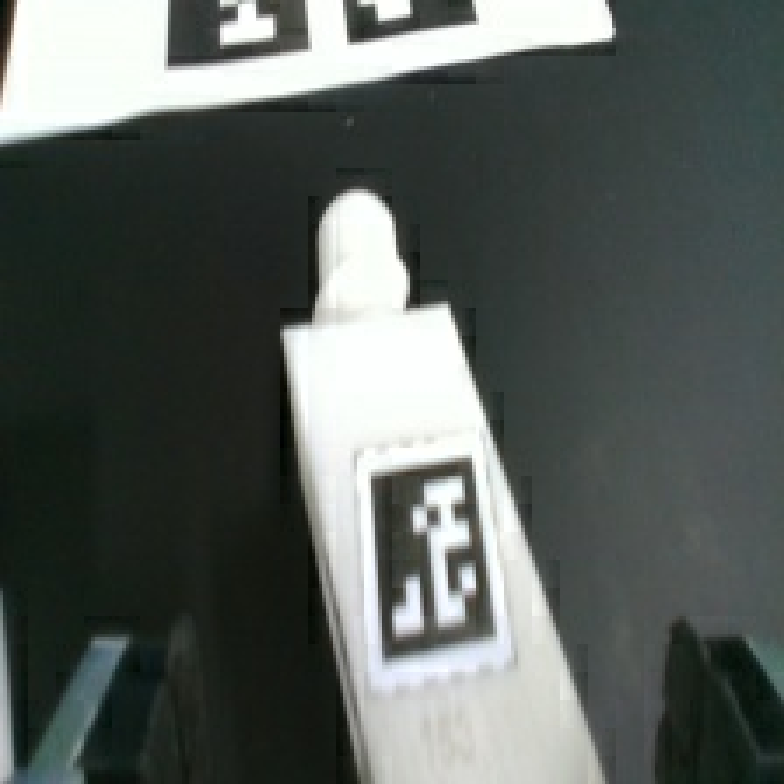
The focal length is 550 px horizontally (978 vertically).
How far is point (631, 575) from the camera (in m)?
0.139
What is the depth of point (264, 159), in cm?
18.0
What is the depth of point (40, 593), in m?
0.131
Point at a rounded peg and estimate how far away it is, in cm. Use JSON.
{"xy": [358, 239], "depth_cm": 13.8}
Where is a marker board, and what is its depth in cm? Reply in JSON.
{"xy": [316, 54], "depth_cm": 19.6}
